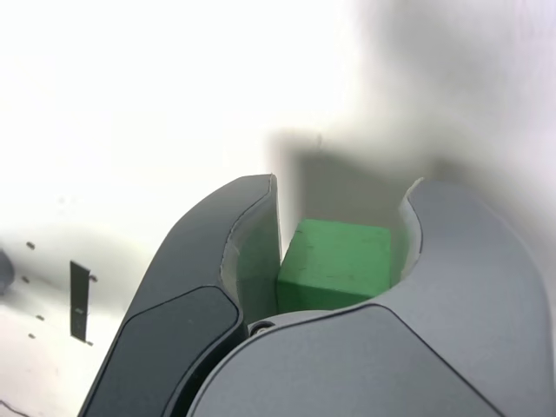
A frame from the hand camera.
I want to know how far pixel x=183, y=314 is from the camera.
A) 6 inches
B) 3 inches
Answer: B
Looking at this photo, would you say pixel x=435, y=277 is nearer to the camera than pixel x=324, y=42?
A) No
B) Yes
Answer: B
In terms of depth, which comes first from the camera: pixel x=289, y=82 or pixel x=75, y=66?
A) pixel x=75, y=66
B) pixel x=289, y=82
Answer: B
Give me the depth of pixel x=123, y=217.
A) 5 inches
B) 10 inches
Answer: B
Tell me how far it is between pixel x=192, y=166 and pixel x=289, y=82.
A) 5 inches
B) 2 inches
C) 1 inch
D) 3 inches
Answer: D
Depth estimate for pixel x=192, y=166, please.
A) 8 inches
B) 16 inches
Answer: A
